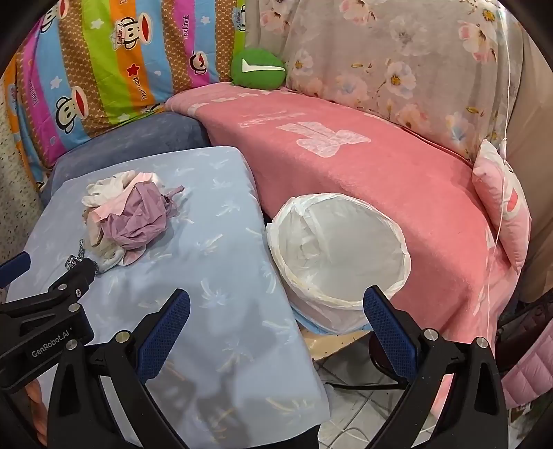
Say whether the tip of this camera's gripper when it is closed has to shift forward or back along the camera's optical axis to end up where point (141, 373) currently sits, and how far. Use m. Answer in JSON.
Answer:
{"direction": "back", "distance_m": 0.075}

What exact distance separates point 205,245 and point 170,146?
2.062 ft

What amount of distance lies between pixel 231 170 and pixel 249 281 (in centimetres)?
30.1

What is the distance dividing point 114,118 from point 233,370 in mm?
1168

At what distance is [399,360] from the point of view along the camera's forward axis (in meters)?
0.07

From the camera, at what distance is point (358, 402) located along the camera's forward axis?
68.0 cm

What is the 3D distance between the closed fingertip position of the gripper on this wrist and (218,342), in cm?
15.1

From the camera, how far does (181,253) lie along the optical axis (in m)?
0.31

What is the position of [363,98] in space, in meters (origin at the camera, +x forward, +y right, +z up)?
(0.844, 0.421, 0.661)

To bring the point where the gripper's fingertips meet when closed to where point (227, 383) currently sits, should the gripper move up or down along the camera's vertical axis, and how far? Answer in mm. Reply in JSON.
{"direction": "down", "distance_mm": 132}

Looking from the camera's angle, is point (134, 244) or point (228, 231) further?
point (228, 231)

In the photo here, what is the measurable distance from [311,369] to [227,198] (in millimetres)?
332

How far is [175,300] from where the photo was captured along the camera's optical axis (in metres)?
0.09

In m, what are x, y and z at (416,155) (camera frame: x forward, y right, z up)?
(0.577, 0.468, 0.259)

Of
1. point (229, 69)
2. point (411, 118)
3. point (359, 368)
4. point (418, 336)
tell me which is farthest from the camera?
point (229, 69)

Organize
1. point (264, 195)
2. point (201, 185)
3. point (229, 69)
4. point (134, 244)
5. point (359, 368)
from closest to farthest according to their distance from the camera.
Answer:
point (134, 244), point (201, 185), point (264, 195), point (359, 368), point (229, 69)

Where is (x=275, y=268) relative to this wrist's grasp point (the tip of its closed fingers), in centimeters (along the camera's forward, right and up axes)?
(18.0, -0.4, -1.6)

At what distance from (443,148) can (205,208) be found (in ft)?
3.11

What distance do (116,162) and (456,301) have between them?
1.06 meters

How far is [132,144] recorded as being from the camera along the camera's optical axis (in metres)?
0.63

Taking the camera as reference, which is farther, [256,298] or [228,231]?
[228,231]

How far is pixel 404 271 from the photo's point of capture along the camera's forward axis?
29.9 centimetres

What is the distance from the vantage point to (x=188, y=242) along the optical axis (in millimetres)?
324

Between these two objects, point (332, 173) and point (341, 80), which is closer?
point (332, 173)

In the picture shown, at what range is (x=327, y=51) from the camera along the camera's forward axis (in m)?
0.78

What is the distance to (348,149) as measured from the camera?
52.8 cm

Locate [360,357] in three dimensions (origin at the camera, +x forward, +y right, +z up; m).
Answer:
(0.844, 0.393, -0.598)
